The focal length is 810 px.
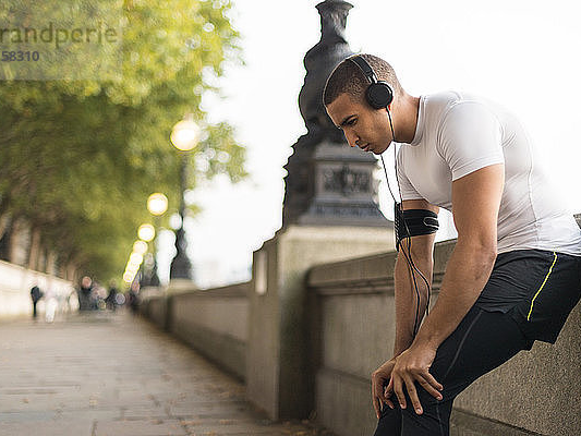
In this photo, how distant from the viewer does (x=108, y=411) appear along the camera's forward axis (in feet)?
22.9

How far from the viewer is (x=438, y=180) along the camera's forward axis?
2.70m

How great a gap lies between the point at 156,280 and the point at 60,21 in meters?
22.7

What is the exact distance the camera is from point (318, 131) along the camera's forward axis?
6.71 meters

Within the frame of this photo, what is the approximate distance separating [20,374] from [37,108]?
15.0 meters

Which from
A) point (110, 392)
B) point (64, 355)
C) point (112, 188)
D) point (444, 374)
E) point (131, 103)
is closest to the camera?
point (444, 374)

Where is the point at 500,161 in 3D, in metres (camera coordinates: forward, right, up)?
(2.37, 0.62, 0.16)

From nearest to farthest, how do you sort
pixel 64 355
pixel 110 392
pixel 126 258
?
pixel 110 392
pixel 64 355
pixel 126 258

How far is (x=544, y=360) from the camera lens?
3139 millimetres

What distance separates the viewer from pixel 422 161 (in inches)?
108

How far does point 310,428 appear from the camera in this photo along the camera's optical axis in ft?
19.9

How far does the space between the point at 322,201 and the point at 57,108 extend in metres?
17.6

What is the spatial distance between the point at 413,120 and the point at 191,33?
51.3 feet

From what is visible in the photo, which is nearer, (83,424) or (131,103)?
(83,424)

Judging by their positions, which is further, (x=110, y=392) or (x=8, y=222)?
(x=8, y=222)

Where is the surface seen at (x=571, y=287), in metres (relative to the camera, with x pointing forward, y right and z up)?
(2.52, 0.88, -0.22)

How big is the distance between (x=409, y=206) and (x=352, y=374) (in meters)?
2.71

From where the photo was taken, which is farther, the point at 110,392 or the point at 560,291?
the point at 110,392

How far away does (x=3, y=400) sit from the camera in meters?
7.49

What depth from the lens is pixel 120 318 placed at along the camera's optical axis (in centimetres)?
3864

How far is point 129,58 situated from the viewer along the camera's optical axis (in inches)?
652

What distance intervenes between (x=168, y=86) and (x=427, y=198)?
62.4 feet

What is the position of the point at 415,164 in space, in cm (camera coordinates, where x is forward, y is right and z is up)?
(280, 43, 19)
